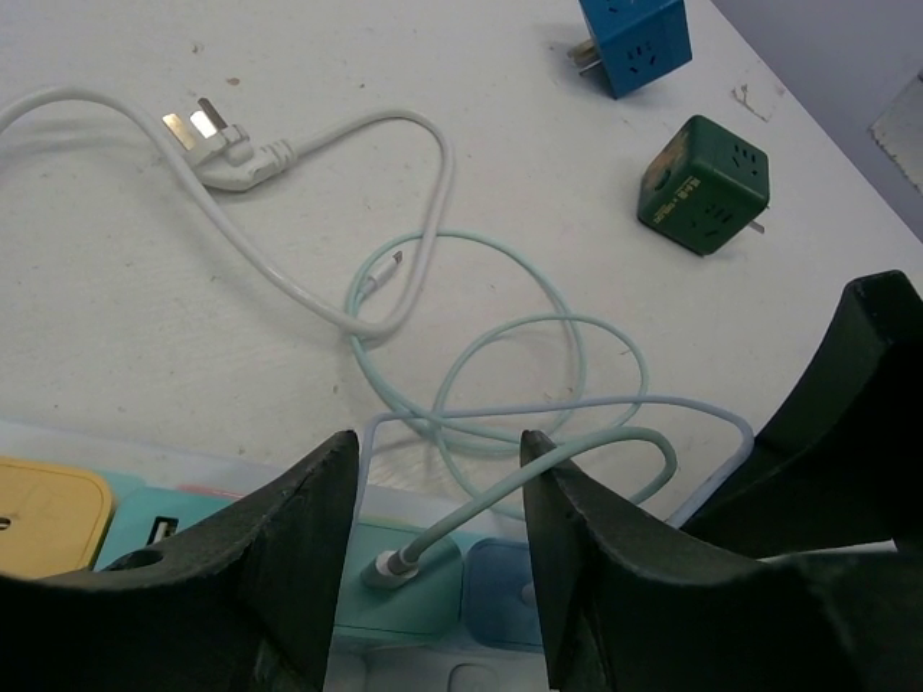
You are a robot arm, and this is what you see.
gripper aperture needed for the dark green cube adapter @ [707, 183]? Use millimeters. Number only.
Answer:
73
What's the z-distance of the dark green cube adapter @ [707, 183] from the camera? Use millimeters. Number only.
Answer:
327
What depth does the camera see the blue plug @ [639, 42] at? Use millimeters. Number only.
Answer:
384
